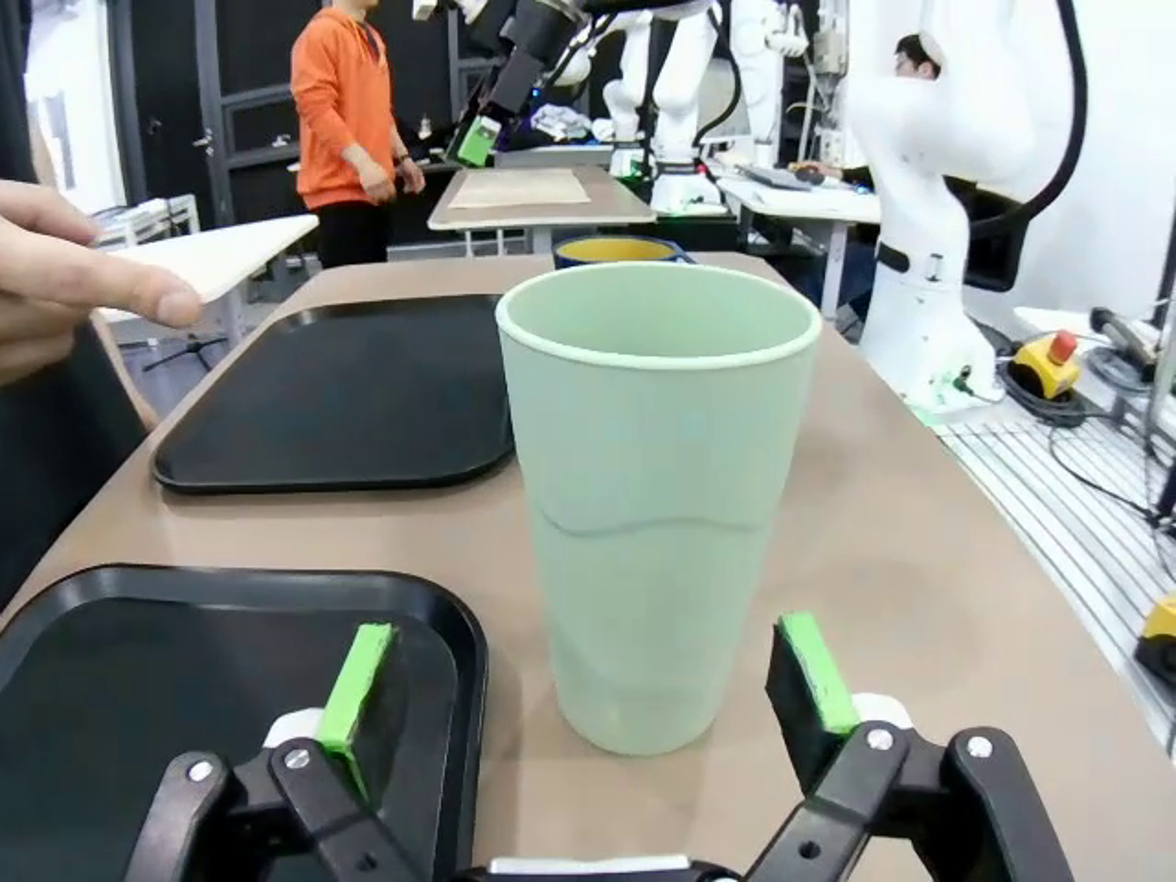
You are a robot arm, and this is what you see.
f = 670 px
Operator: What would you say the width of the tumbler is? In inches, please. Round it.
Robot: around 3 in
